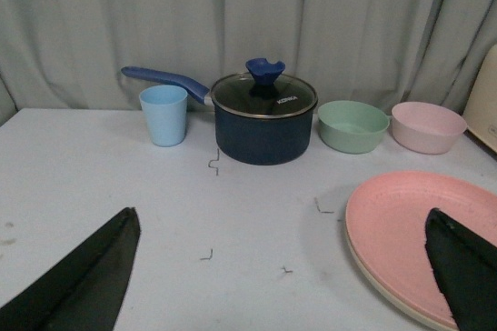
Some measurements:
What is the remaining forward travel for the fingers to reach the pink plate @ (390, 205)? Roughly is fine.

Roughly 0.28 m.

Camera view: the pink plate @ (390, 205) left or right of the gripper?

My answer: right.

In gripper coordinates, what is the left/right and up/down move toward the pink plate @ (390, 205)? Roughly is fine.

It's 0.18 m right and 0.24 m down.

